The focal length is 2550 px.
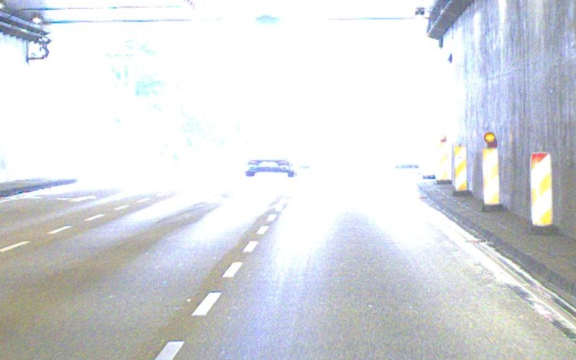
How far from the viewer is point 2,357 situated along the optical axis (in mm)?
17313

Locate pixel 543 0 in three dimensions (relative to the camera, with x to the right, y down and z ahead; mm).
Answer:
(4380, -3056, 43569)

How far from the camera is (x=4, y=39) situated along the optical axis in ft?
223

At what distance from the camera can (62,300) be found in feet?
76.4

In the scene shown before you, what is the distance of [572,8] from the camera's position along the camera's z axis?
37934 millimetres

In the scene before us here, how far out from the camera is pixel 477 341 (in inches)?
756

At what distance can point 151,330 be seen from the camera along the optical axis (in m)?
19.7

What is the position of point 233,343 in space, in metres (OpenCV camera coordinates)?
(-0.41, 1.21, 19.07)

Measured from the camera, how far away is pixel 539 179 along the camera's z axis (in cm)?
4385

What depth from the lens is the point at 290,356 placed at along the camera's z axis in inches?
692

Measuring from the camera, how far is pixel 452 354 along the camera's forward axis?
18.0 metres

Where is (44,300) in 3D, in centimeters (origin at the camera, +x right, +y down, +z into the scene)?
(-221, 109, 2329)
